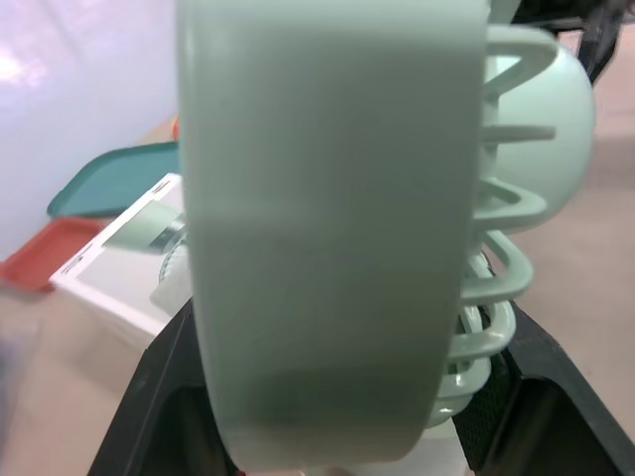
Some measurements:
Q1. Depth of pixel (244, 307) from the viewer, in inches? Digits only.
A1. 2.3

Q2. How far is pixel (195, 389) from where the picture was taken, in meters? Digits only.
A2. 0.062

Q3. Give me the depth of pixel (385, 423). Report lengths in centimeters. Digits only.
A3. 6.1

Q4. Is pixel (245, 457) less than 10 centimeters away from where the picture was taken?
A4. yes

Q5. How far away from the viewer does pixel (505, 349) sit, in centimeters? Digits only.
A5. 6.5

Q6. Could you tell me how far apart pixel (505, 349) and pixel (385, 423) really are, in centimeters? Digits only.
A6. 2.4

